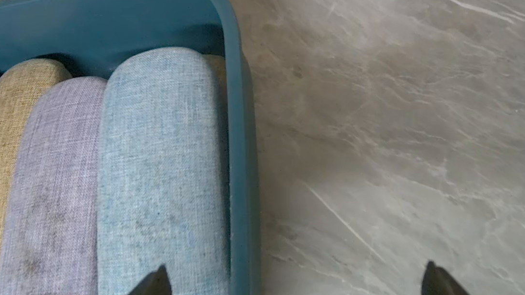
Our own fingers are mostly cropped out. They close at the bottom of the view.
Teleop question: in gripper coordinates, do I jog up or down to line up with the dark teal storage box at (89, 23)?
Go up.
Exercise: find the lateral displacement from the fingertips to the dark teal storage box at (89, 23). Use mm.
My estimate is 133 mm to the left.
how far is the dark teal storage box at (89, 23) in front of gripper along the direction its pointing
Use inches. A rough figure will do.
Close to 6 in.
